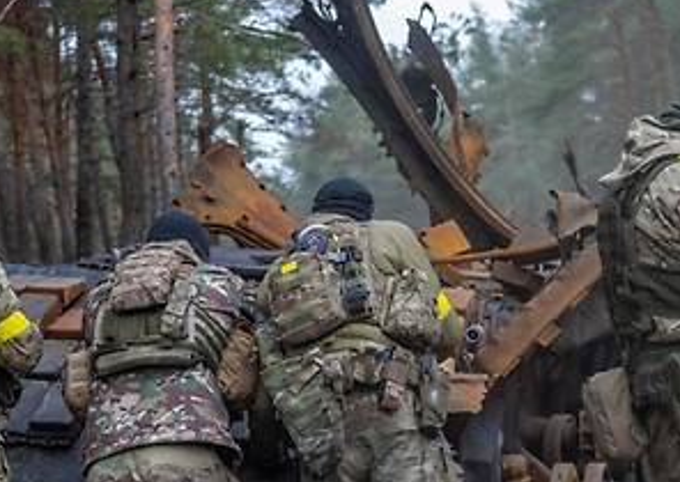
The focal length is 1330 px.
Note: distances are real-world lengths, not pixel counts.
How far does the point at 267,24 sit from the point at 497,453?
50.7 feet

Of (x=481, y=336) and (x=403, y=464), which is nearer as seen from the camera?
(x=403, y=464)

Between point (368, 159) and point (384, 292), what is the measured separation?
186 feet

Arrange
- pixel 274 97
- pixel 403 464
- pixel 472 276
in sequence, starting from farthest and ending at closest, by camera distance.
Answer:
1. pixel 274 97
2. pixel 472 276
3. pixel 403 464

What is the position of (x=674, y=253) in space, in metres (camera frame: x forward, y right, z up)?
(4.37, 1.07, -0.04)

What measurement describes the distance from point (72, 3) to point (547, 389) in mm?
12642

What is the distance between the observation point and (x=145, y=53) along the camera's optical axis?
829 inches

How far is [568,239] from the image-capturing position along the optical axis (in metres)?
7.56

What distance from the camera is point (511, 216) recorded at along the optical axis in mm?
8431

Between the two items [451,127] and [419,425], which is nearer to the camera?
[419,425]

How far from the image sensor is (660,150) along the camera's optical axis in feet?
14.6

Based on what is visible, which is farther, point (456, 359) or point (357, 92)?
point (357, 92)

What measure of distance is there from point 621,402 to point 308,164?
61273mm

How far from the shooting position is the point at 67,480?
17.9ft

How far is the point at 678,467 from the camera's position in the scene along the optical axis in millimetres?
4404

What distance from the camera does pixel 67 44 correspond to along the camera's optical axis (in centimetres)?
2553

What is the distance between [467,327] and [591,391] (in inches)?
57.4

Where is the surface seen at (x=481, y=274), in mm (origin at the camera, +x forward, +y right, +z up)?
(7471, 779, -187)

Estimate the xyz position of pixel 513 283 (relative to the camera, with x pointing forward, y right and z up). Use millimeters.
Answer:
(7654, 978, -243)

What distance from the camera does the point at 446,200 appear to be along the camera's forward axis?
27.1 feet

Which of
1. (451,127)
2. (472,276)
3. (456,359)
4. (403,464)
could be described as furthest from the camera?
(451,127)

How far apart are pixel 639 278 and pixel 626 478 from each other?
3058 mm

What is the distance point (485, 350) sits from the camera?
21.0 ft
